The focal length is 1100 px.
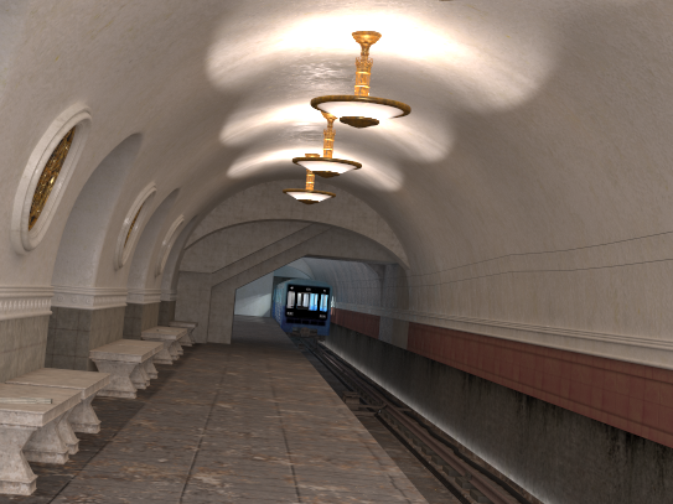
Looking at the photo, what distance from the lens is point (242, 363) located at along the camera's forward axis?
20.5 m

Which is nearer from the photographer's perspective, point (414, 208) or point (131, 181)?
point (131, 181)

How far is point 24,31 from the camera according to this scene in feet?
19.6

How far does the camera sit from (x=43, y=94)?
7.11 meters

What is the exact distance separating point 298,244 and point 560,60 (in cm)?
1804

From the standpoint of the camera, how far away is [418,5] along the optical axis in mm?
9752

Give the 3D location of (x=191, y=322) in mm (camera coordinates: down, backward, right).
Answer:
(1646, -25615, -3390)

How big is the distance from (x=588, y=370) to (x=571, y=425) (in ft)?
3.49

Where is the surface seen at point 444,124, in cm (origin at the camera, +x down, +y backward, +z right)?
(-165, -1418, 138)

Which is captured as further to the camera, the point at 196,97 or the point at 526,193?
the point at 526,193

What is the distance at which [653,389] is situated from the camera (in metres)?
10.4

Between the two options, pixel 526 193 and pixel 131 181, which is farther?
pixel 526 193

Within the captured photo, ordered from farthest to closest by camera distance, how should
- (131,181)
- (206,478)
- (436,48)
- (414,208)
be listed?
(414,208), (131,181), (436,48), (206,478)

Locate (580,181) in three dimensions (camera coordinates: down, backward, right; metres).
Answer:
(-0.74, -11.55, 2.53)

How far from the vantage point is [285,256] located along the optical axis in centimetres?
2767

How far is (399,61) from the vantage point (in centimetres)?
1199

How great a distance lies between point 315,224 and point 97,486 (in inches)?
787

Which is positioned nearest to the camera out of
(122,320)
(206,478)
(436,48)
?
(206,478)

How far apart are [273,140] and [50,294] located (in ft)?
29.6

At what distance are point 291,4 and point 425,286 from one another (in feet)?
48.1

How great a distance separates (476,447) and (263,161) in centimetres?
670

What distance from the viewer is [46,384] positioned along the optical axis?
8.24 meters

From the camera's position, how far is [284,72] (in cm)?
1257
